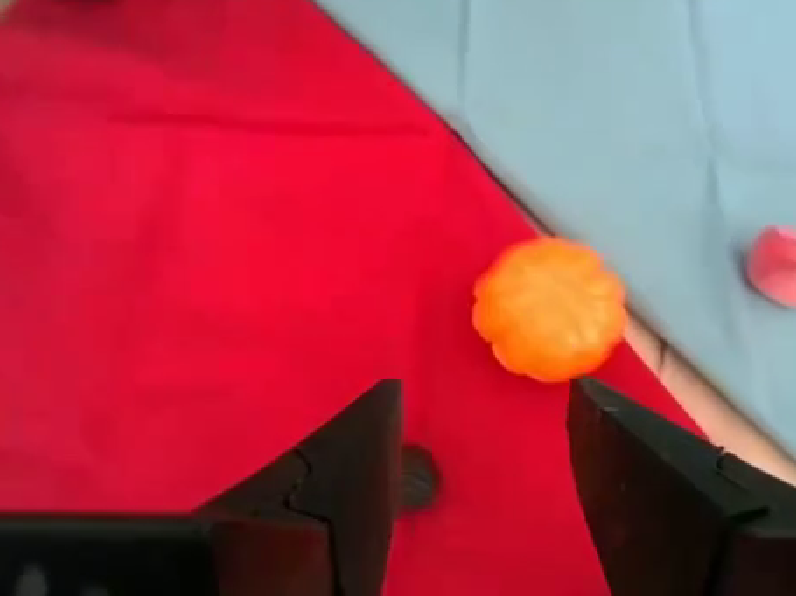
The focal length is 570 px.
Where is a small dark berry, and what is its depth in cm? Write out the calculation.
Position in the image: (415, 478)
Edges: (421, 448), (421, 509)
Apparent span = 509 − 448 = 61 px
Physical span ≈ 1.9 cm
Distance = focal length × physical span / apparent span = 570 × 1.9 / 61 = 17.8 cm
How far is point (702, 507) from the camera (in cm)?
6.0
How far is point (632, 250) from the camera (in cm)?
21.9
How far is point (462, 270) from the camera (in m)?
0.220
